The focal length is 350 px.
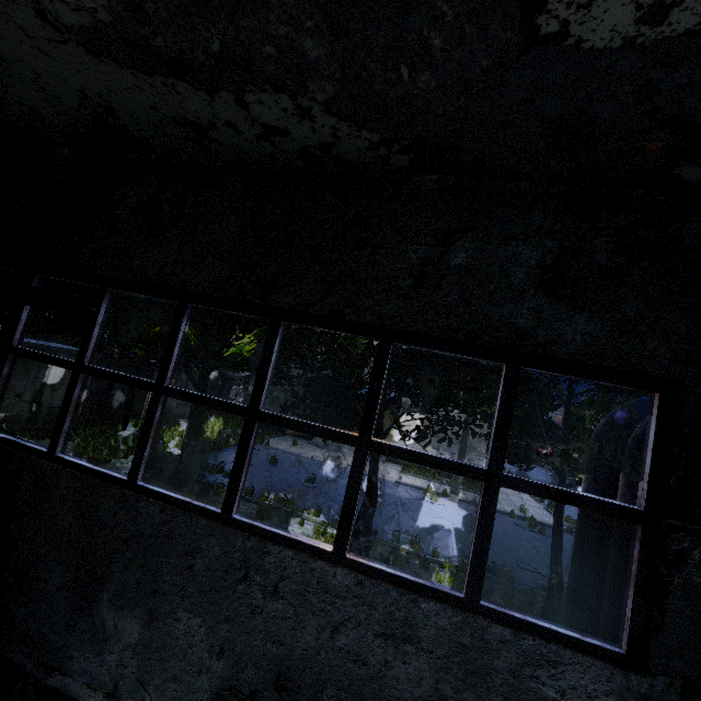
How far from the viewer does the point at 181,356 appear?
10453mm

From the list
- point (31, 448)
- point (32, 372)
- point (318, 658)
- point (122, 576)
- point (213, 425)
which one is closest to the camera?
point (318, 658)

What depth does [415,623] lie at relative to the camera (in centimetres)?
329

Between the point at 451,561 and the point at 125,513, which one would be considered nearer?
the point at 125,513

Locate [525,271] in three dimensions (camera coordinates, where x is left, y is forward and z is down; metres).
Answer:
(-1.78, 3.58, -0.81)

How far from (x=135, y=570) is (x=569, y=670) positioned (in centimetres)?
441

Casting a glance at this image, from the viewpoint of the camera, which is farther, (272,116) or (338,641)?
(272,116)

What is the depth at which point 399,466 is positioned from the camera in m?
24.9

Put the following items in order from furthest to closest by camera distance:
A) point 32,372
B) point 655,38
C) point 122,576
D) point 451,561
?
point 32,372 > point 451,561 > point 122,576 > point 655,38

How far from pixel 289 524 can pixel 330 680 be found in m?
8.02

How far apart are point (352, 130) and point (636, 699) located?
5.63 metres

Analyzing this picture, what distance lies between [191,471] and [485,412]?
28.3ft

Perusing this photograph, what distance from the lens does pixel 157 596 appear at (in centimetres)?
386

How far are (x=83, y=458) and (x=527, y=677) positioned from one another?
1439 centimetres

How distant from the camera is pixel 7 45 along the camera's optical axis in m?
3.48

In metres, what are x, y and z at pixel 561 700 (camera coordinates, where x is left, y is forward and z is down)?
(-1.78, 2.96, 2.96)

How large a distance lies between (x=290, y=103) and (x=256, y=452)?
18.2 meters

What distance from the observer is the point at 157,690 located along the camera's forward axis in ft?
12.1

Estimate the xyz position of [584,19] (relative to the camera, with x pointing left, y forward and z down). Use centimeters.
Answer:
(-145, 218, -206)

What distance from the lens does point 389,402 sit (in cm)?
988

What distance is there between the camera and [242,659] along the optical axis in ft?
11.7

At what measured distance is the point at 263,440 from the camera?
70.1ft
